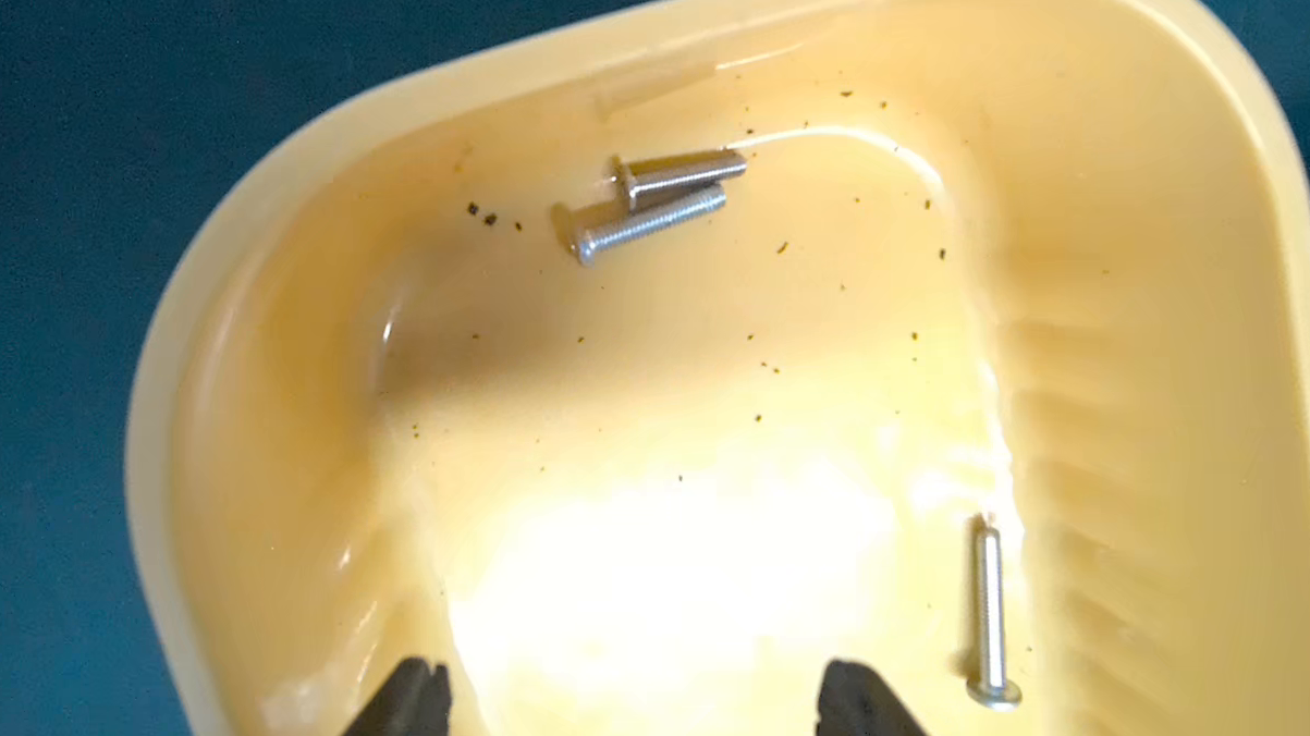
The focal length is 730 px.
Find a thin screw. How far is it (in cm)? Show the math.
Location: (592, 238)
Edge pixels: (573, 248), (718, 185)
Size in pixels = sqrt((718 - 573)**2 + (248 - 185)**2) = 158 px
Physical size ~ 3.3 cm
Depth = focal length * physical size / size in pixels = 730 * 3.3 / 158 = 15.2 cm
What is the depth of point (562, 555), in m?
0.161
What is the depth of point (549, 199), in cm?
15.2
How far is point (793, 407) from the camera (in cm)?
16.4
